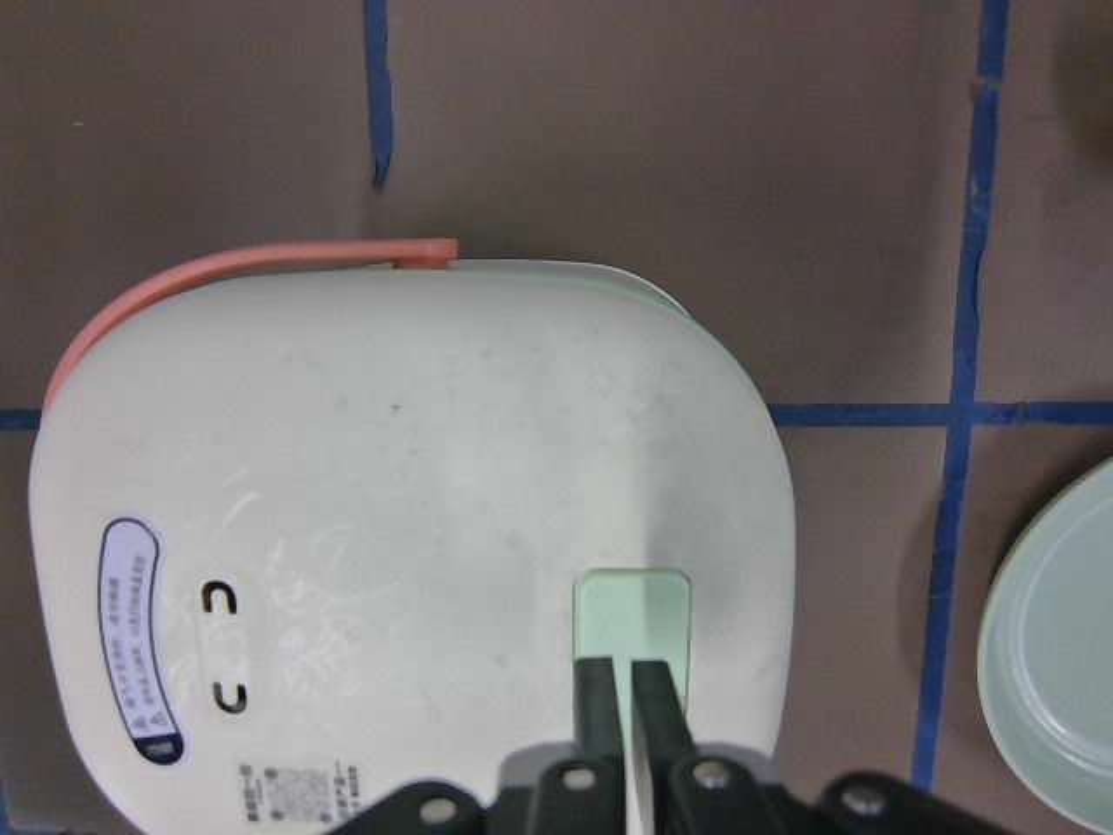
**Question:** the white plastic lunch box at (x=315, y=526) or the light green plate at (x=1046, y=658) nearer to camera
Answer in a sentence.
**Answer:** The white plastic lunch box is closer.

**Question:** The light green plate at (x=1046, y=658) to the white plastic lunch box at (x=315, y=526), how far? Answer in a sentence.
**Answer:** It comes to 330 mm.

